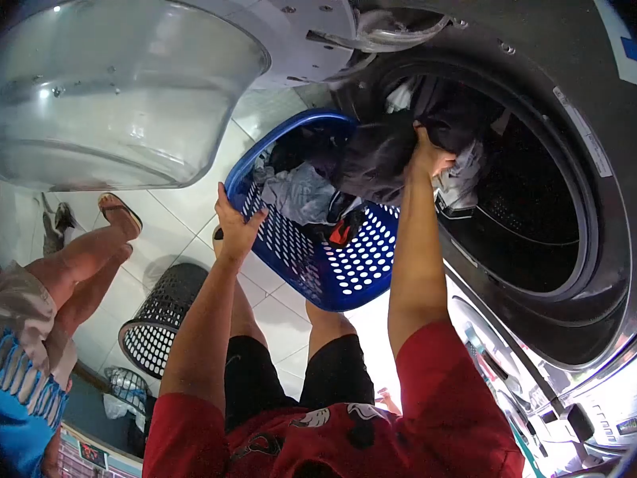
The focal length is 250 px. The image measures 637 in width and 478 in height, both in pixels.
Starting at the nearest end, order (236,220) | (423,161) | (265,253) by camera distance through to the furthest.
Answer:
1. (423,161)
2. (236,220)
3. (265,253)

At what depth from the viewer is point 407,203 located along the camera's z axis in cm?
34.4

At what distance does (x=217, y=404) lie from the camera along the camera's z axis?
21.8cm

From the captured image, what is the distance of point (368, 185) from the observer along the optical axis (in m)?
0.454

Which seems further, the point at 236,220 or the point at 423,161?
the point at 236,220

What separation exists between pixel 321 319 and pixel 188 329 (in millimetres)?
400

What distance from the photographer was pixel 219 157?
744 mm

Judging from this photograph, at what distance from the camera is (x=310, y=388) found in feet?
1.640

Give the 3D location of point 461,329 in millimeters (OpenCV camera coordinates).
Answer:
(603, 378, 857)

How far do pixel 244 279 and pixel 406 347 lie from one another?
0.880 m

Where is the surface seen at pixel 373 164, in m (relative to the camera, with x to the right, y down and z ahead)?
(0.099, -0.134, 0.422)

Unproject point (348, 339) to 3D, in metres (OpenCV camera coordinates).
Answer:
(0.074, 0.244, 0.560)

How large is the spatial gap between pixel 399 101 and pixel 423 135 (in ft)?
0.238

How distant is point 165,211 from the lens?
0.800m

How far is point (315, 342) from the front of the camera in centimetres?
57.5

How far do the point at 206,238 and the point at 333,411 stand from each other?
796 millimetres

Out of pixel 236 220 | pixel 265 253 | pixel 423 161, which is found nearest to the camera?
pixel 423 161

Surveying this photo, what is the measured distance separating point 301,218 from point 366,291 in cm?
29.1

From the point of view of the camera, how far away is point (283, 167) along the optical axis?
698mm

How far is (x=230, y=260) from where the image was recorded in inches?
13.99

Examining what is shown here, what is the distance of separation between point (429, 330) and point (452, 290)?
2.391 ft
